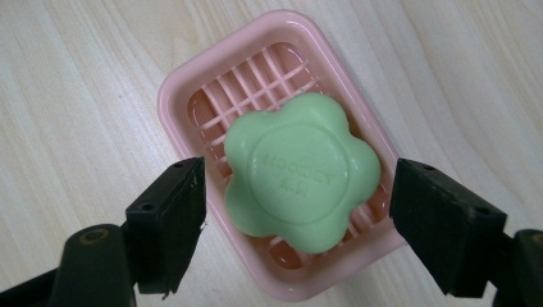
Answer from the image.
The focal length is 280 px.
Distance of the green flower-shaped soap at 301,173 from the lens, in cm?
About 10.3 centimetres.
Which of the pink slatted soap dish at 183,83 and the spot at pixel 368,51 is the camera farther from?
The spot at pixel 368,51.
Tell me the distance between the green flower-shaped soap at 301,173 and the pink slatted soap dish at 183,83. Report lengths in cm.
About 6.9 centimetres.
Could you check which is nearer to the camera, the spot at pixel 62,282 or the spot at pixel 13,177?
The spot at pixel 62,282.
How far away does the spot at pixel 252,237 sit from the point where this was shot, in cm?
About 12.7 centimetres.
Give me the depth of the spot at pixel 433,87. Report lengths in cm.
About 15.2 centimetres.
